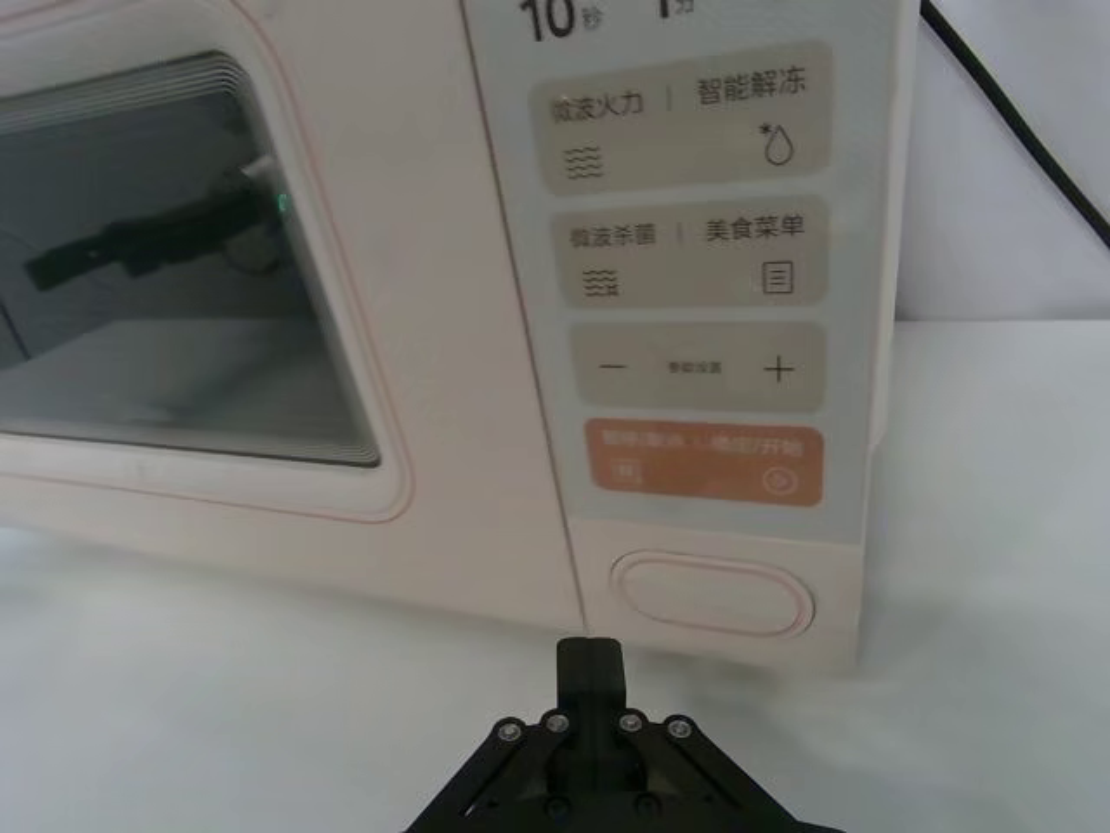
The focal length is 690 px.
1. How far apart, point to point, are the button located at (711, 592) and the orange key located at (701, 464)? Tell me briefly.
4.4 cm
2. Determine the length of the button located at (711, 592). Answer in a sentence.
I'd put the button located at (711, 592) at 5.6 cm.
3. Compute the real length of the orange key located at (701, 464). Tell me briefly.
5.9 cm.
